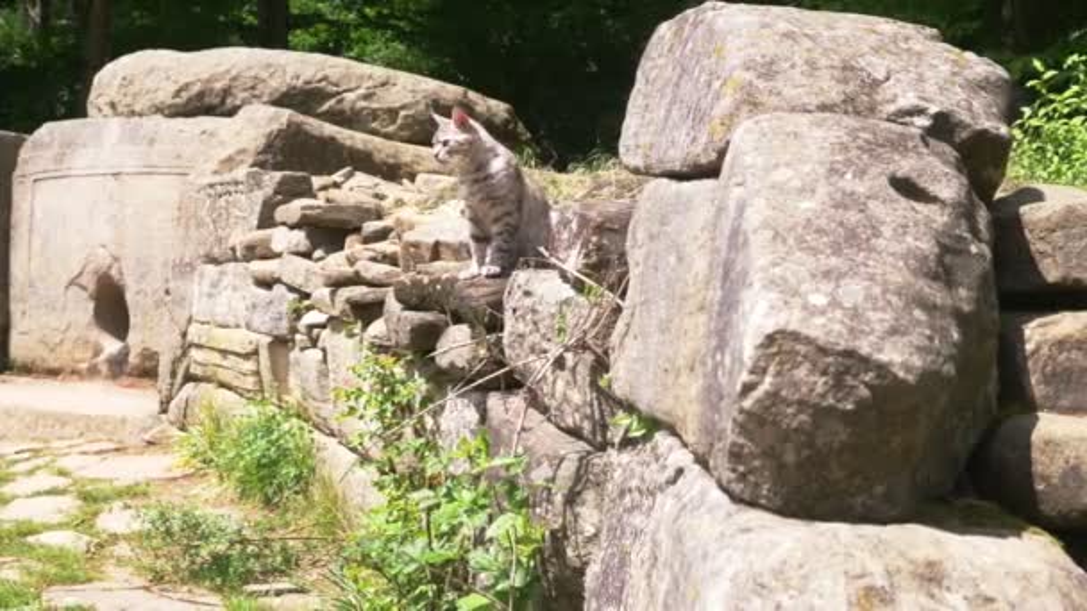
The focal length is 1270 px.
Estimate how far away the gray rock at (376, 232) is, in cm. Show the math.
Edge pixels: (359, 233), (394, 227)
True span ≈ 18.1 cm
Span in pixels = √((394 − 359)² + (233 − 227)²) = 36 px
Depth = focal length × true span / span in pixels = 1270 × 18.1 / 36 = 638.5 cm
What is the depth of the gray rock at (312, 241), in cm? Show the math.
Edge pixels: (269, 240), (343, 244)
True span ≈ 39.7 cm
Span in pixels = √((343 − 269)² + (244 − 240)²) = 74 px
Depth = focal length × true span / span in pixels = 1270 × 39.7 / 74 = 681.3 cm
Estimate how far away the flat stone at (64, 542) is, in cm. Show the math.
Edge pixels: (29, 536), (92, 547)
True span ≈ 28.7 cm
Span in pixels = √((92 − 29)² + (547 − 536)²) = 64 px
Depth = focal length × true span / span in pixels = 1270 × 28.7 / 64 = 569.5 cm
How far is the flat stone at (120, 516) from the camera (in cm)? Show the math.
Edge pixels: (94, 521), (140, 521)
True span ≈ 21.9 cm
Span in pixels = 140 − 94 = 46 px
Depth = focal length × true span / span in pixels = 1270 × 21.9 / 46 = 604.6 cm
